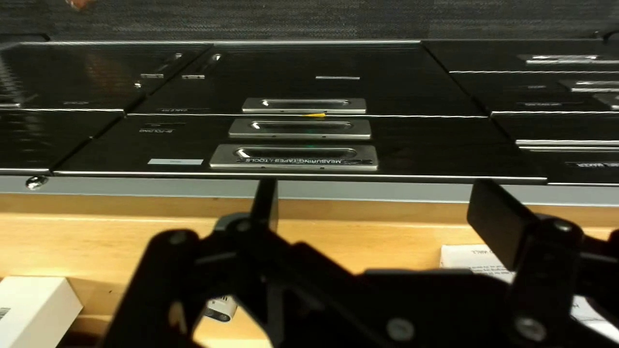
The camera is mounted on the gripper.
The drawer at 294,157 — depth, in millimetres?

463mm

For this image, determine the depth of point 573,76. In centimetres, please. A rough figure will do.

73cm

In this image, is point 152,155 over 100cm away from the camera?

no

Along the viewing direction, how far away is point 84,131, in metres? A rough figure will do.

0.54m

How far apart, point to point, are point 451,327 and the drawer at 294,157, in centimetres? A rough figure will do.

39cm

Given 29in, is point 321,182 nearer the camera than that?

yes

